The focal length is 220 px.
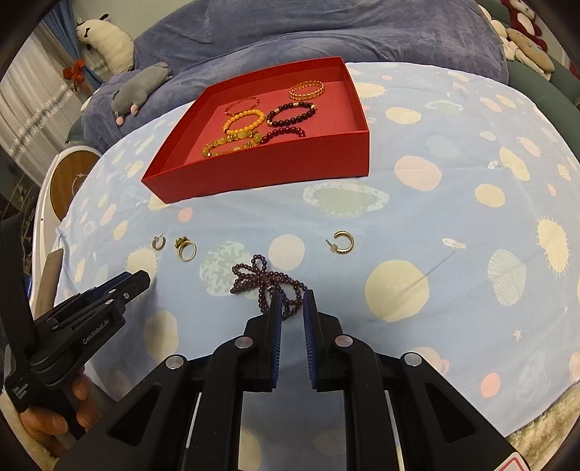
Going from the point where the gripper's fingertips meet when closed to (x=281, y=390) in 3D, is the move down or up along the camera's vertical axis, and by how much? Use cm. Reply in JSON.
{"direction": "down", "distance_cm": 6.1}

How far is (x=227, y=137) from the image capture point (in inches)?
10.56

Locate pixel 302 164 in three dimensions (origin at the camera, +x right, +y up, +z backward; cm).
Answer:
(0.9, 6.8, -18.5)

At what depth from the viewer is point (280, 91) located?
1.046 ft

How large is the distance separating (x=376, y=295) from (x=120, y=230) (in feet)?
1.092

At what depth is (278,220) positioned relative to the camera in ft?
0.631

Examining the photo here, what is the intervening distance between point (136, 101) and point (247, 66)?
0.628m

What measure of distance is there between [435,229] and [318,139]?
115 millimetres

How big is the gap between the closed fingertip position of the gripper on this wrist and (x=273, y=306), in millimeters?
25

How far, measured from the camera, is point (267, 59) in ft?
2.124

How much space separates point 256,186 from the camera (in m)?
0.214

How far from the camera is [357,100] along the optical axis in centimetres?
18.2

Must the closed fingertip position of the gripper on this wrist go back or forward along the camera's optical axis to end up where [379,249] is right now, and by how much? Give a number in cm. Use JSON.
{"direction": "forward", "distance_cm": 2.8}

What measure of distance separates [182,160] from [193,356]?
25.4 centimetres

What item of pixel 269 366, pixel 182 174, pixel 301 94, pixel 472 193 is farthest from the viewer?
pixel 301 94

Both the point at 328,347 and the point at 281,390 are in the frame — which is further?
the point at 281,390

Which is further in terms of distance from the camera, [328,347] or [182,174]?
[182,174]

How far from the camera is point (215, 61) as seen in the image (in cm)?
82.7

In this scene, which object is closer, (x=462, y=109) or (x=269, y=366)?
(x=269, y=366)

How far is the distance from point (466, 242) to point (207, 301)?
0.708 feet

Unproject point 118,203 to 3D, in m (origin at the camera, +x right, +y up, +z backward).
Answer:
(-0.298, 0.071, -0.299)

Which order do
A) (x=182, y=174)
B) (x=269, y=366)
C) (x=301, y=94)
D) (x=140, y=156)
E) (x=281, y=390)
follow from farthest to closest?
(x=140, y=156) → (x=301, y=94) → (x=182, y=174) → (x=281, y=390) → (x=269, y=366)

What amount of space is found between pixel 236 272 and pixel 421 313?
140 mm

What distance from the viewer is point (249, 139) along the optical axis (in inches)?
10.41

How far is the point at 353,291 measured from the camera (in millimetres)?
148

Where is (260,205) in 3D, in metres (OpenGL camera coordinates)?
(-0.028, 0.036, -0.205)

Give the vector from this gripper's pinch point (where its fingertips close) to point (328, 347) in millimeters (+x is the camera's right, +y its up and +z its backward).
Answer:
(13, -3, 51)
